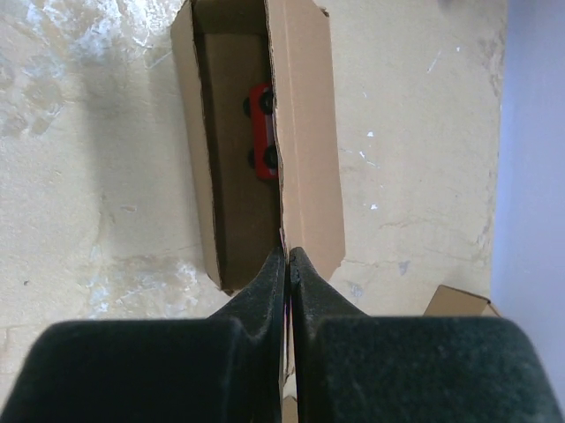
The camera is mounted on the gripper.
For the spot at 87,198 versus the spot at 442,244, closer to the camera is the spot at 87,198.
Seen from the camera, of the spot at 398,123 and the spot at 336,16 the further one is the spot at 398,123.
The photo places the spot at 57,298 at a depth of 21.7 cm.
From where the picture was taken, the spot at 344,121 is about 31.7 cm away.
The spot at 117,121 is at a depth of 22.3 cm.
